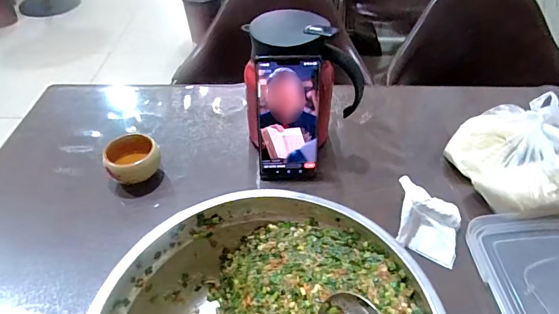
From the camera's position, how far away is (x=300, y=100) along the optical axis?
0.45 meters

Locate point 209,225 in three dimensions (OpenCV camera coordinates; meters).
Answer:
(-0.068, 0.067, 0.372)

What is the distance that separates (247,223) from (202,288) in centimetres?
7.8

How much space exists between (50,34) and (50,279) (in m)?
2.37

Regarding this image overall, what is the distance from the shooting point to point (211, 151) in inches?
21.40

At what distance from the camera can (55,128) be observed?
1.875 feet

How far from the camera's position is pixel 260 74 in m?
0.44

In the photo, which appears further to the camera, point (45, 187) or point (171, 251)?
point (45, 187)

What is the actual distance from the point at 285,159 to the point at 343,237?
154 mm

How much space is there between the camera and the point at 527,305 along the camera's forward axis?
380mm

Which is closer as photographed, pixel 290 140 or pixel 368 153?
pixel 290 140

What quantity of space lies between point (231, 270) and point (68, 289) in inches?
6.94

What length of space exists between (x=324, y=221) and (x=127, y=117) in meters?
0.38

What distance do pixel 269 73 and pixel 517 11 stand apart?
82.6cm

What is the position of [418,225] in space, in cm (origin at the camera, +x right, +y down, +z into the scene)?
(15.6, 7.7, 43.1)

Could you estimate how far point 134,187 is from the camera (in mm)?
503

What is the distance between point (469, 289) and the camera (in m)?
0.40

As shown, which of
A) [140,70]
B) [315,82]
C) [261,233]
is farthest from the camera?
[140,70]

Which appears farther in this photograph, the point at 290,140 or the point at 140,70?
the point at 140,70

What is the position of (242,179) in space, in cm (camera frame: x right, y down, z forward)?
(-4.9, 3.0, 50.8)

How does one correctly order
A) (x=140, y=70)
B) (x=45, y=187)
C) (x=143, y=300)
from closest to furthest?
(x=143, y=300)
(x=45, y=187)
(x=140, y=70)

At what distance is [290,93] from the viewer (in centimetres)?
44.9

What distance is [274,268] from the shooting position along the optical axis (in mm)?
359
